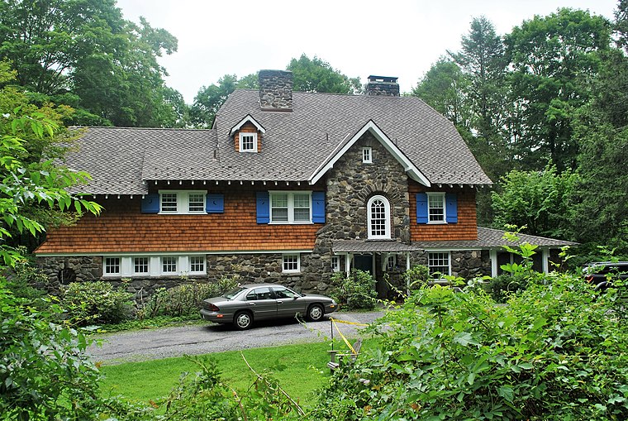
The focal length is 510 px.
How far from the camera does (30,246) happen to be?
2488cm

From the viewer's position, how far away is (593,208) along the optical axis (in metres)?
24.5

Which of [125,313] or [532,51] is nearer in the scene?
[125,313]

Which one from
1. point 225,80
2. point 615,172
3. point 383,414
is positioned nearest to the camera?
point 383,414

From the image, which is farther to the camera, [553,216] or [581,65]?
[581,65]

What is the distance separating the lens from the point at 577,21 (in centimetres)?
4009

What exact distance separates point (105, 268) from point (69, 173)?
18.0 metres

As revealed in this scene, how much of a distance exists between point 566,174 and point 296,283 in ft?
61.3

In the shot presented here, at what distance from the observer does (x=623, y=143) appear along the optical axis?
891 inches

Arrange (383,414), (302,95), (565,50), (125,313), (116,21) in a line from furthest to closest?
1. (565,50)
2. (116,21)
3. (302,95)
4. (125,313)
5. (383,414)

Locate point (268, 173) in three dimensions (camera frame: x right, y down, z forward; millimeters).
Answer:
(-1892, -1562, 21438)

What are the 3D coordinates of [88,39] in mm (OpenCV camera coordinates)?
(-13523, -10235, 30531)

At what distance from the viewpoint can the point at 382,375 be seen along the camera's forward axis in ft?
12.9

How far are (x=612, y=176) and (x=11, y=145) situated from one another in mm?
26235

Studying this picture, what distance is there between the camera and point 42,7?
30.6 meters

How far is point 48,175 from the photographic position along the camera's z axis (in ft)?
10.5

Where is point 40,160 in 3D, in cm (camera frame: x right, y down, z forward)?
(-1004, -185, 1870)

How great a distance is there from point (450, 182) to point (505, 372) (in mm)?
20290

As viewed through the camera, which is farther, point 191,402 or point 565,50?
point 565,50

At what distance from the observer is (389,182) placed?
2212 centimetres

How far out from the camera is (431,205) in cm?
2291

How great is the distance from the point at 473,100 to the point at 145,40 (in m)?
28.4

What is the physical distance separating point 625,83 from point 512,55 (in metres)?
20.1
